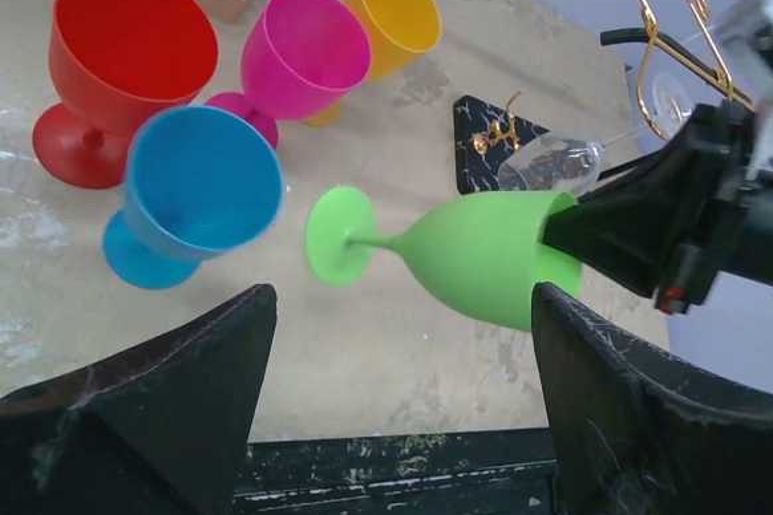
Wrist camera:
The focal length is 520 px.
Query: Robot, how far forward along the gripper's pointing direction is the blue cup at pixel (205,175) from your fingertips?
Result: 14.6 cm
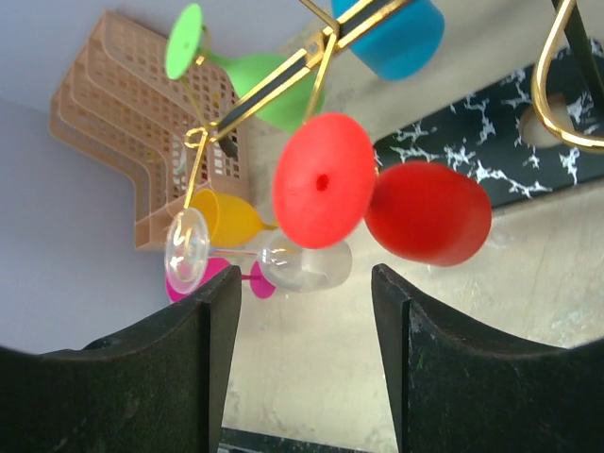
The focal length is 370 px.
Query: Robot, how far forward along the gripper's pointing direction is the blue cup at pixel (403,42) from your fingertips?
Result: 26.4 cm
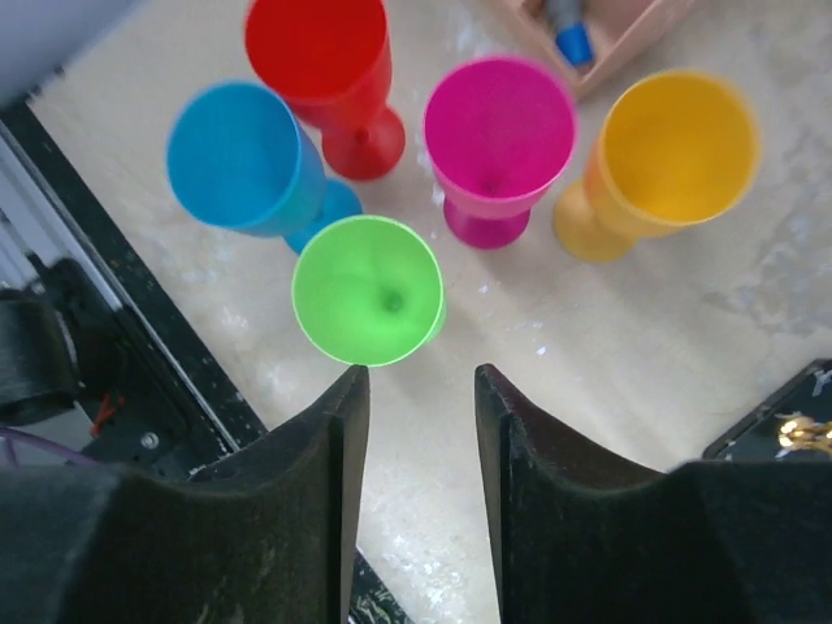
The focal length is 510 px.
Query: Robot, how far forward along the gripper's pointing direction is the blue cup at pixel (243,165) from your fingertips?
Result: 21.2 cm
